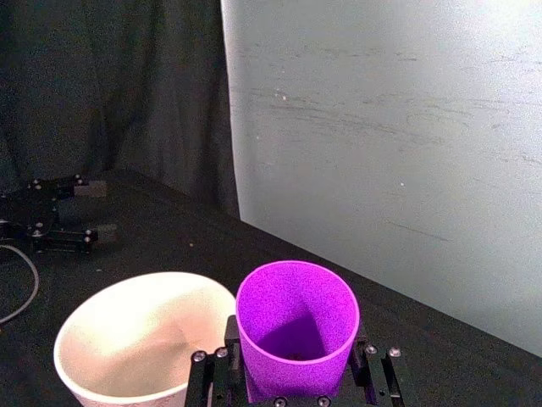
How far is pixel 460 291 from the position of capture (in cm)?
67.8

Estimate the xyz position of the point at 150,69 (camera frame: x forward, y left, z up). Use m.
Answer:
(0.832, 0.301, 0.336)

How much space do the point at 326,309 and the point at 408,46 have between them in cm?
61.5

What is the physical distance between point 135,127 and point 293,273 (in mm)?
833

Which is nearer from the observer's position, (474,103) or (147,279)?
(147,279)

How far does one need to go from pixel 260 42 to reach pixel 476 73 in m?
0.504

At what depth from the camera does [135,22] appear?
0.775m

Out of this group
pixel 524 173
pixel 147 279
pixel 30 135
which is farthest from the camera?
pixel 30 135

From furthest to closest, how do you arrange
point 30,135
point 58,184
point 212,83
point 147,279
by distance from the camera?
point 212,83 → point 30,135 → point 58,184 → point 147,279

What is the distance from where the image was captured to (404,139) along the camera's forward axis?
0.666m

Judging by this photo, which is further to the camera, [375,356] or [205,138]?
[205,138]

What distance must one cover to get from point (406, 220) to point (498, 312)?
9.52 inches

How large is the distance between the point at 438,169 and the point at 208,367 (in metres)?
0.627

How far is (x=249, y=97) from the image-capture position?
0.913m

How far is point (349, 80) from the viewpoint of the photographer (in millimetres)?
708

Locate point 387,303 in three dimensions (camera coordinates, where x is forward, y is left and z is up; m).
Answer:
(0.404, -0.142, -0.120)

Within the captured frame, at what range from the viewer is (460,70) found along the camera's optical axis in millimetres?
569

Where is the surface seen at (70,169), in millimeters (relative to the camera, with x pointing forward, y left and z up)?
(809, 488, 85)

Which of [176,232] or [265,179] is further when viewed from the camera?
[265,179]

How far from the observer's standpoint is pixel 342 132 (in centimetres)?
75.2

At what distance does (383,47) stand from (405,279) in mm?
497

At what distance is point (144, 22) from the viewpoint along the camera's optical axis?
2.578ft

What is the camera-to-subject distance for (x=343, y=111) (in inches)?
28.99
